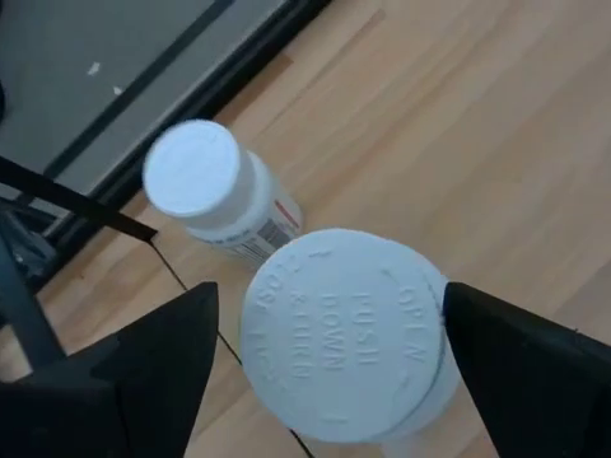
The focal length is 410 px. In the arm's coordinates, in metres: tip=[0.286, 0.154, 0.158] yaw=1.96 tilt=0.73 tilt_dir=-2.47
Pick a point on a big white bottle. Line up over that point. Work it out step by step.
Big white bottle: pixel (344, 337)
Spot straight below the gripper: (339, 304)
Error right in the image: about 0.003 m
Error up in the image: about -0.010 m
Image right, in the arm's axes = (cos(yaw), sin(yaw)) = (cos(1.96), sin(1.96)) = (-0.379, 0.925)
Image up, in the arm's axes = (-sin(yaw), cos(yaw)) = (-0.925, -0.379)
Move = error right * image right + error up * image up = 0.003 * (-0.379, 0.925) + (-0.010) * (-0.925, -0.379) = (0.008, 0.007) m
Target = tip + move = (0.286, 0.154) + (0.008, 0.007) = (0.294, 0.161) m
Length of the move = sqrt(0.008^2 + 0.007^2) = 0.011 m
Lined up to begin with (within 0.02 m)? 0.011 < 0.02, so yes
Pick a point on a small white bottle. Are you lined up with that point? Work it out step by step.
Small white bottle: pixel (209, 185)
Spot straight below the gripper: (339, 304)
Error right in the image: about -0.056 m
Error up in the image: about 0.054 m
Image right, in the arm's axes = (cos(yaw), sin(yaw)) = (cos(1.96), sin(1.96)) = (-0.379, 0.925)
Image up, in the arm's axes = (-sin(yaw), cos(yaw)) = (-0.925, -0.379)
Move = error right * image right + error up * image up = -0.056 * (-0.379, 0.925) + 0.054 * (-0.925, -0.379) = (-0.029, -0.072) m
Target = tip + move = (0.286, 0.154) + (-0.029, -0.072) = (0.257, 0.082) m
Length of the move = sqrt((-0.029)^2 + (-0.072)^2) = 0.078 m
Lined up (within 0.02 m)? 0.078 >= 0.02, so no
